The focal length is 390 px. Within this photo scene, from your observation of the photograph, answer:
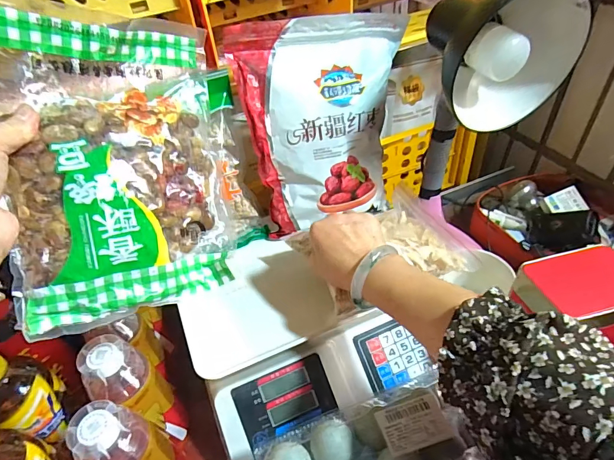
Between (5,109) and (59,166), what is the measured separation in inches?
2.19

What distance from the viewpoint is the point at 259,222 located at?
0.557m

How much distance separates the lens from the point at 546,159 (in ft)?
2.250

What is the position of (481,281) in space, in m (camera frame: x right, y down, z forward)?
(0.237, 0.071, 0.538)

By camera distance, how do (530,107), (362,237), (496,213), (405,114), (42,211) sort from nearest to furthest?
(42,211), (362,237), (530,107), (496,213), (405,114)

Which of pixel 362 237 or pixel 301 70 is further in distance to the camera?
pixel 301 70

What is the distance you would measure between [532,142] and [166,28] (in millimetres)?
641

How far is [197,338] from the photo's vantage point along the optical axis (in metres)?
0.440

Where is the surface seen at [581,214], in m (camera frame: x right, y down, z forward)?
(0.357, -0.020, 0.523)

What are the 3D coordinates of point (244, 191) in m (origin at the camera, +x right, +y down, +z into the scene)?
(-0.087, -0.052, 0.532)

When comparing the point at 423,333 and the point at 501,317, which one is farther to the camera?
the point at 423,333

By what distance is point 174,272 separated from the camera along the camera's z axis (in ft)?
1.005

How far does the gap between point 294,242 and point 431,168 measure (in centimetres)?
24.5

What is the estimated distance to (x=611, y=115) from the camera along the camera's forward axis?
0.573 metres

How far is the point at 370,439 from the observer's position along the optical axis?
0.339 metres

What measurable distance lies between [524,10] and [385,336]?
1.237 ft

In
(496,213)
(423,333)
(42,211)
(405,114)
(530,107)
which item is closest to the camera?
(42,211)

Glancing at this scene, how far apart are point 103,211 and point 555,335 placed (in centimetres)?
31.4

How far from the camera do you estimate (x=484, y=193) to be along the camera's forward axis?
25.91 inches

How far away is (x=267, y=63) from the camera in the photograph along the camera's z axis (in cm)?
46.0

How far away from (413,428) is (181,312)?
285mm

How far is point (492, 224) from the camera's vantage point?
598 mm

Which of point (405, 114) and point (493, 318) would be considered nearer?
point (493, 318)
